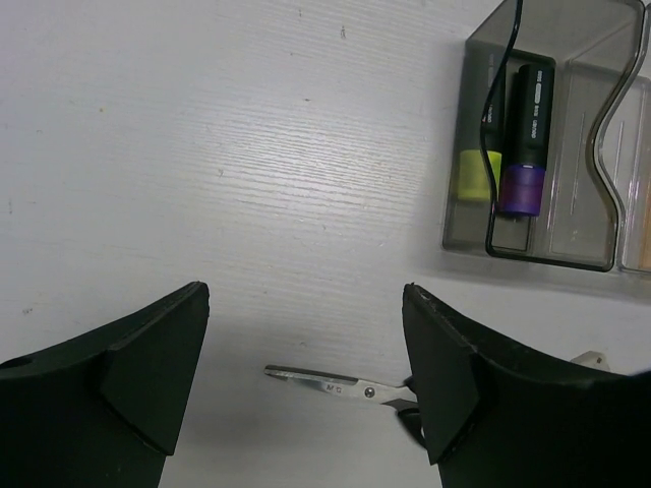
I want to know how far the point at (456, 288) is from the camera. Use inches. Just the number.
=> 11.0
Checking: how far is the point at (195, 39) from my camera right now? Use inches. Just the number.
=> 10.0
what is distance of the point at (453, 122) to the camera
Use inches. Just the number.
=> 11.0
